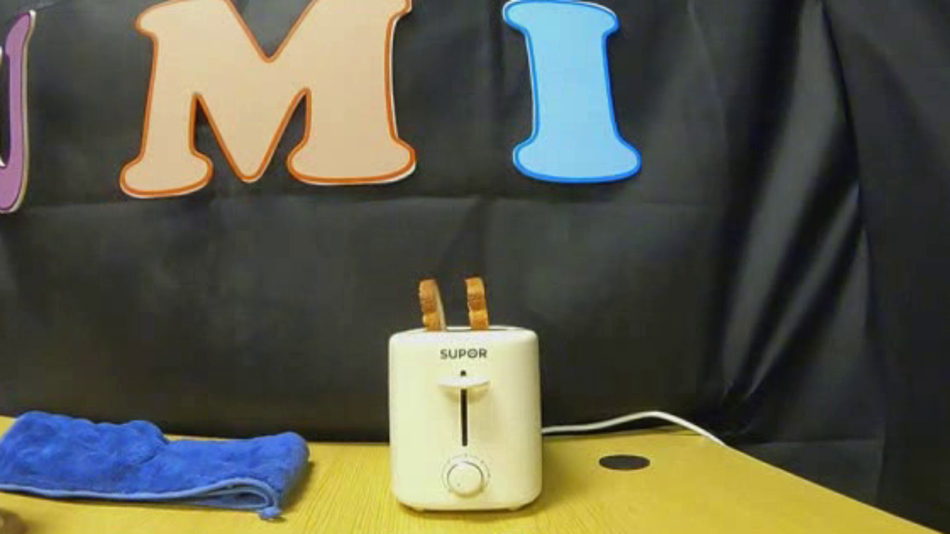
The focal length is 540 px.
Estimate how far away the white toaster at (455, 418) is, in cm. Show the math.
Real span: about 12.8 cm
Endpoints: (391, 419), (540, 417)
Span in pixels = sqrt((540 - 391)^2 + (419 - 417)^2) = 149 px
Distance from the camera = focal length * real span / span in pixels = 540 * 12.8 / 149 = 46.4 cm
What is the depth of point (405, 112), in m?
0.655
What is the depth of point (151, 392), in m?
0.669
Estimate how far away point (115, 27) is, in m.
0.581
